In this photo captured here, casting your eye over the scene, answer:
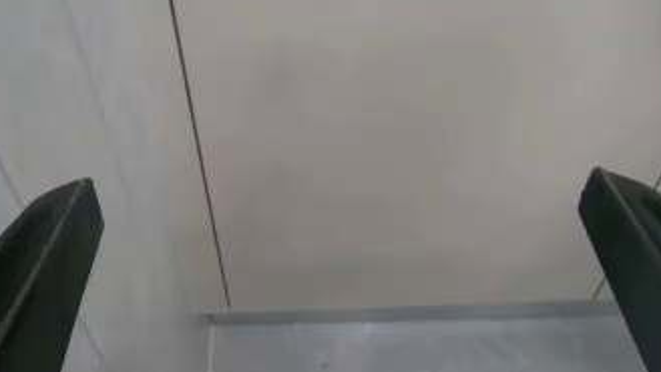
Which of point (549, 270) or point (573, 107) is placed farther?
point (549, 270)

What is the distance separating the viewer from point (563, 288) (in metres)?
0.685

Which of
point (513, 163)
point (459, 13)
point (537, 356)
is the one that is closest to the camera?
point (459, 13)

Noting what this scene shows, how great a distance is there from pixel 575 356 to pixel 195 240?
50.5 cm

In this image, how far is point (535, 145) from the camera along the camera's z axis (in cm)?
50.8

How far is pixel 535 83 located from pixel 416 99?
0.266 ft

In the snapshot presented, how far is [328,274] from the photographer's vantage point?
2.010 ft

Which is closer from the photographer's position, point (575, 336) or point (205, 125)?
point (205, 125)

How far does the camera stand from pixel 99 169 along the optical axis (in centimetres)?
38.4

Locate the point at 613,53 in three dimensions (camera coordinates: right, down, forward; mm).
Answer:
(185, -86, 445)

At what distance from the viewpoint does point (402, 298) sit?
2.172 ft

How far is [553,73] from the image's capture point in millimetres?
453

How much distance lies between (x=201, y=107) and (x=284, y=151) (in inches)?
2.82

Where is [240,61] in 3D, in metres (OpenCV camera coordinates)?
(-0.058, -0.078, 0.419)

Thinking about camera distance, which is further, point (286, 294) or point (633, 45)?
point (286, 294)

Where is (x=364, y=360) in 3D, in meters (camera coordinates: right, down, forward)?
(0.041, 0.210, 0.780)

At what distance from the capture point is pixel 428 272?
2.057ft

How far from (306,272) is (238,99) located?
0.217 meters

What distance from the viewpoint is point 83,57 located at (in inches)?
14.22

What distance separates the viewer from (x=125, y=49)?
0.400 m

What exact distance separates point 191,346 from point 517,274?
0.327 meters

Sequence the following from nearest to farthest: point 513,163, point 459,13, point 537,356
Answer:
point 459,13
point 513,163
point 537,356

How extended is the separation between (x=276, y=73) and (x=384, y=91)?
7.5cm
